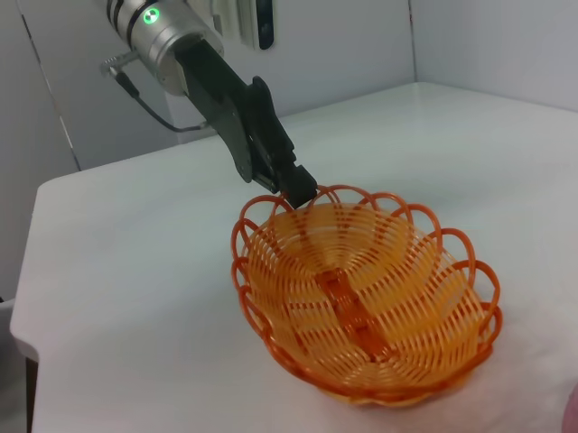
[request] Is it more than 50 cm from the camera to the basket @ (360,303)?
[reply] No
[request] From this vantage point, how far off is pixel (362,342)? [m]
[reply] 0.298 m
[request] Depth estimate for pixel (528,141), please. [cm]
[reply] 55.0 cm
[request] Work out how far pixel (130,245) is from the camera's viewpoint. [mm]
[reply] 495 mm
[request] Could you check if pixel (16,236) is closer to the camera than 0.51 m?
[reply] No
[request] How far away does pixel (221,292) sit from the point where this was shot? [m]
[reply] 0.391 m
